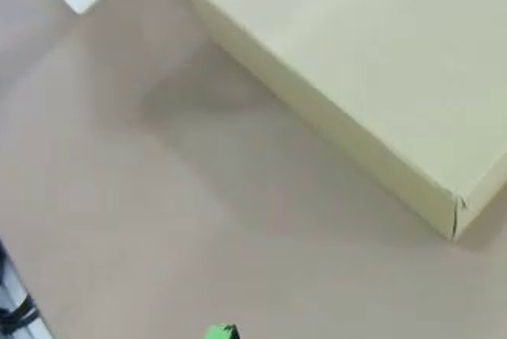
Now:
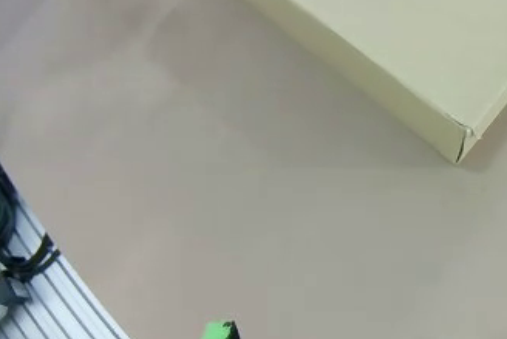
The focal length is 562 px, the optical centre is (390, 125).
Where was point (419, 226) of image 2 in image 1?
[411, 307]
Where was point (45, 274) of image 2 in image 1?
[28, 329]
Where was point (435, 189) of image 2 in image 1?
[429, 268]
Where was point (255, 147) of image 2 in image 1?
[243, 215]
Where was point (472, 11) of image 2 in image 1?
[470, 75]
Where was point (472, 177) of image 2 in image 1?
[470, 256]
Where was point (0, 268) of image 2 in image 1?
out of view
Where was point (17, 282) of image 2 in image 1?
out of view
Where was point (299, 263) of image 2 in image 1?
out of view
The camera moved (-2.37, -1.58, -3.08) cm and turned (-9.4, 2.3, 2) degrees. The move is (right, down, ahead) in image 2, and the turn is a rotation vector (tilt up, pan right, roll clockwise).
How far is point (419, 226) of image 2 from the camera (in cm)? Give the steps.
Match in image 1: (411, 307)
Lens distortion: too large to triangulate
Estimated depth: about 50.0 cm
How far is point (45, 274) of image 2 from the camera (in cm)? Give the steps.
Match in image 1: (28, 329)
Lens distortion: too large to triangulate
Estimated depth: about 64.1 cm
